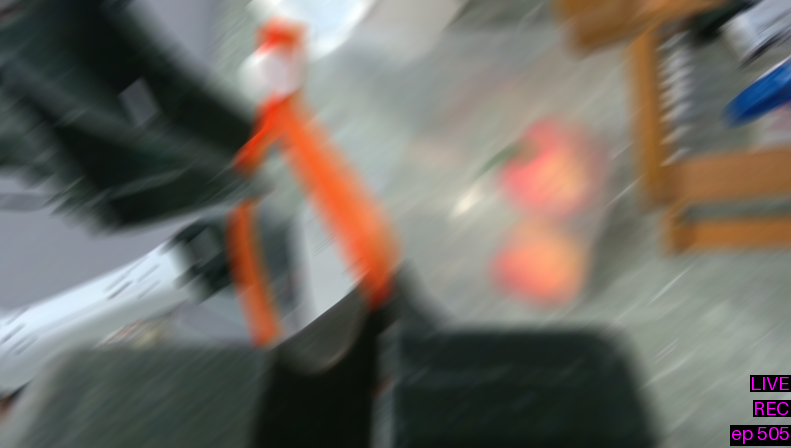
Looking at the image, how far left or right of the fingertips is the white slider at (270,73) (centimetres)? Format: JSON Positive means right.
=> {"right_cm": -3.4}
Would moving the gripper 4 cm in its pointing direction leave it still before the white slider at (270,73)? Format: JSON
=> {"estimate": false}
